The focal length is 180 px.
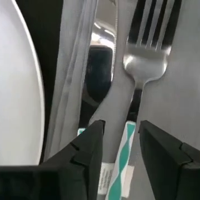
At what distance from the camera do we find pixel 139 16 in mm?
115

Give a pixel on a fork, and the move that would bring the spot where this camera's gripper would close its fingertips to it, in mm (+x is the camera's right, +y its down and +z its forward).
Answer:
(144, 50), offset (14, -51, 9)

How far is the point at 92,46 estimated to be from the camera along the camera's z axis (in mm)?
125

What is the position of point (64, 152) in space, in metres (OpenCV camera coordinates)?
(-0.013, 0.020, 0.069)

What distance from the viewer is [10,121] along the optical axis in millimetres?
146

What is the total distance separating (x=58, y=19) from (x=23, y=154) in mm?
106

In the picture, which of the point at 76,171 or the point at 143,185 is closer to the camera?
the point at 76,171

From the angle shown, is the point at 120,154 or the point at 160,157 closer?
the point at 160,157

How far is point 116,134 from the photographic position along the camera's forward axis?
0.422 ft

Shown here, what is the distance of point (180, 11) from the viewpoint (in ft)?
0.36

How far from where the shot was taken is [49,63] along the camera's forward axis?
0.14m

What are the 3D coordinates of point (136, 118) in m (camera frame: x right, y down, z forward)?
(0.025, 0.013, 0.124)

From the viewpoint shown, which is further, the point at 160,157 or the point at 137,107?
the point at 137,107

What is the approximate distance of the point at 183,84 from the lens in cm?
11.5

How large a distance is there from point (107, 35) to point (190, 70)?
6.0 cm

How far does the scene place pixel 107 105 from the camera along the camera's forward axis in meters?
0.13

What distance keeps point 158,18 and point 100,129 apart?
7.9 centimetres

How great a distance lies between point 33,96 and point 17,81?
1.8 centimetres
